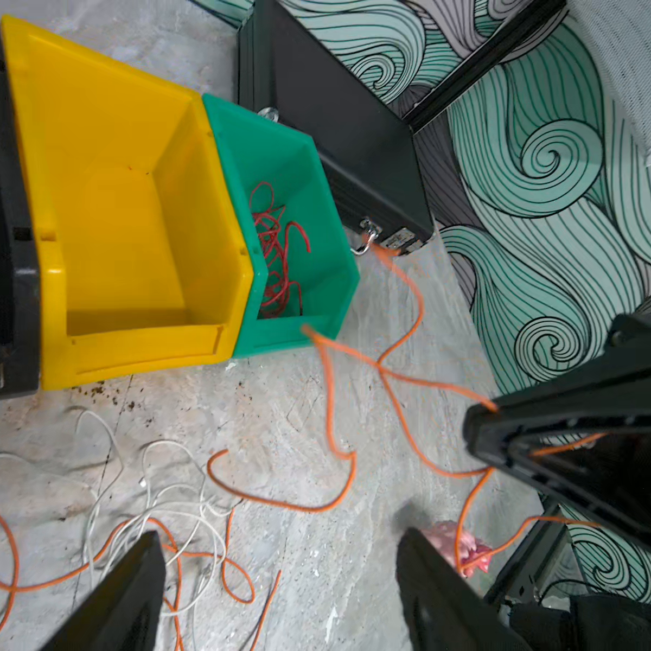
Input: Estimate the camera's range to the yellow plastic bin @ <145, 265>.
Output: 28.0 centimetres
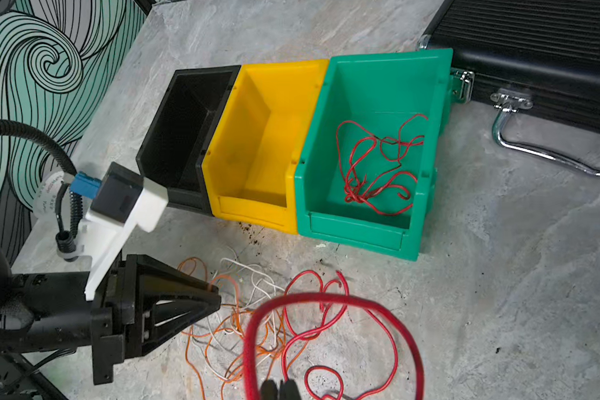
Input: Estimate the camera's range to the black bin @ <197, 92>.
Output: 47.7 centimetres
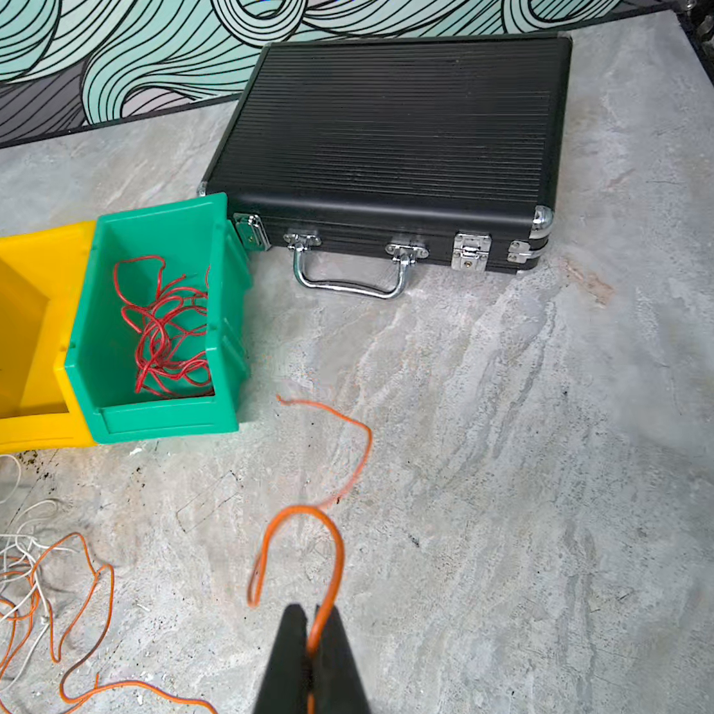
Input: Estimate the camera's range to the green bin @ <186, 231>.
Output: 38.2 centimetres
